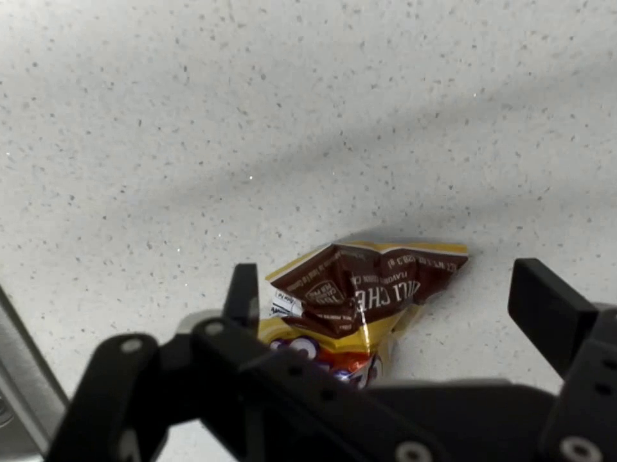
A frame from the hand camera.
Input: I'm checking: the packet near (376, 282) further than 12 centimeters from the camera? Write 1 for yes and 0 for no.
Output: 1
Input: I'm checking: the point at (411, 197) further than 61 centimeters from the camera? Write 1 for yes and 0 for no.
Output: 0
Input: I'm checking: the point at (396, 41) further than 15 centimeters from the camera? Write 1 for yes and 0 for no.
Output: 1
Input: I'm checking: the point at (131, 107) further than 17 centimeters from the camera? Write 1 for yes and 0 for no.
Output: 1
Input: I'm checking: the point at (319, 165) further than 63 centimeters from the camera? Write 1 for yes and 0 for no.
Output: 0
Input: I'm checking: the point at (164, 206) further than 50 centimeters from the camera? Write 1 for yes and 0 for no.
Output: 0
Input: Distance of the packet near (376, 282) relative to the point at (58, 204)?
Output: 19.2 centimeters
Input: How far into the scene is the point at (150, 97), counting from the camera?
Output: 25.1 centimeters
